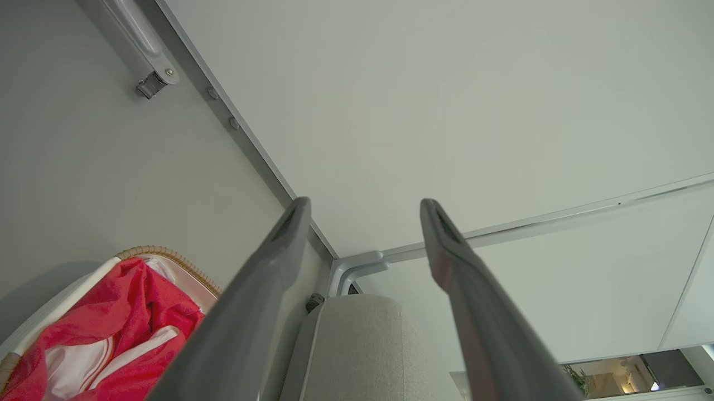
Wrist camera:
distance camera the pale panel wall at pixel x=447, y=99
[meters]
Around 0.62 meters.

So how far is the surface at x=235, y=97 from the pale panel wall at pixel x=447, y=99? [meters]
approx 0.50 meters

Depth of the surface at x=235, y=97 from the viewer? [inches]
Its depth is about 26 inches.

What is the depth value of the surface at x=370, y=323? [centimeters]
64 centimeters.

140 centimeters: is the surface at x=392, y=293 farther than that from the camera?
No.

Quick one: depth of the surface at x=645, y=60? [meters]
Around 0.51 meters.

